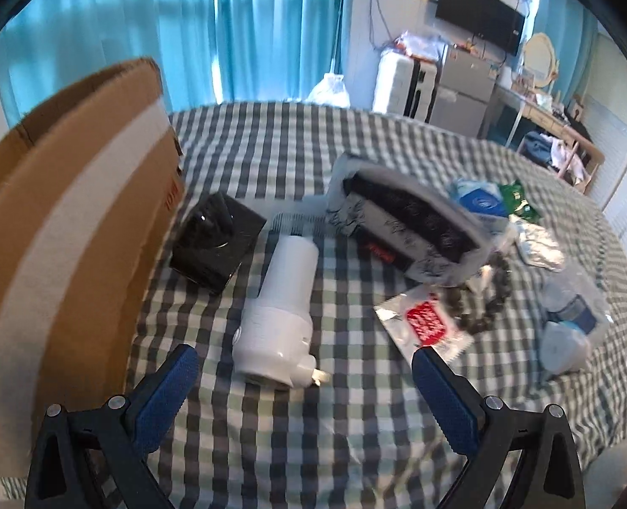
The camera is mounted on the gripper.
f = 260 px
camera to the spot at (x=412, y=204) distance pls
(1) 5.6 cm
(2) 15.5 cm
(3) 9.4 cm
(2) 15.5 cm
Which lies at the greater depth: the spot at (x=392, y=189) or the spot at (x=402, y=300)?
(1) the spot at (x=392, y=189)
(2) the spot at (x=402, y=300)
(2) the spot at (x=402, y=300)
Which is nearest the camera out of the spot at (x=317, y=311) and the spot at (x=462, y=120)?
(1) the spot at (x=317, y=311)
(2) the spot at (x=462, y=120)
(1) the spot at (x=317, y=311)
Tell me how far into the scene the spot at (x=352, y=186) sits, measured from the camera.
(1) 15.9 cm
(2) 9.9 cm
(1) 15.9 cm
I'd like the distance from the camera to the spot at (x=225, y=310).
(1) 17.0 cm
(2) 72.1 cm
(3) 35.0 cm
(4) 8.3 cm
(1) 17.0 cm
How far would I have to move to get from the spot at (x=462, y=120) to the spot at (x=225, y=310) in a straight line?
(1) 179.2 cm
(2) 104.7 cm
(1) 179.2 cm
Find the distance between the spot at (x=412, y=204) and the spot at (x=317, y=311).
(1) 5.1 cm
(2) 9.5 cm
(2) 9.5 cm
